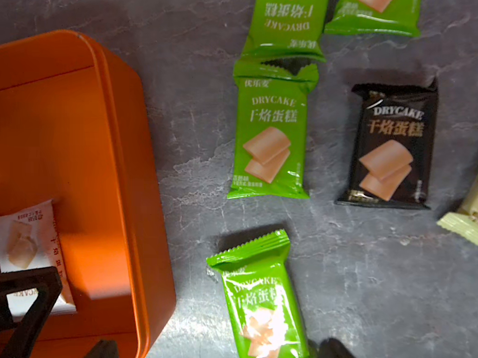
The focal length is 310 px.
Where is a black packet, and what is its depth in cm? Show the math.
Position in the image: (400, 109)
Endpoints: (356, 138), (432, 145)
Span in the image = √((432 − 356)² + (145 − 138)²) = 76 px
Physical span ≈ 4.3 cm
Depth = focal length × physical span ÷ span in the image = 310 × 4.3 ÷ 76 = 17.5 cm
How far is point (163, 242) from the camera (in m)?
0.22
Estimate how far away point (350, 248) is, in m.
0.21
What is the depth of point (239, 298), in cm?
20.4
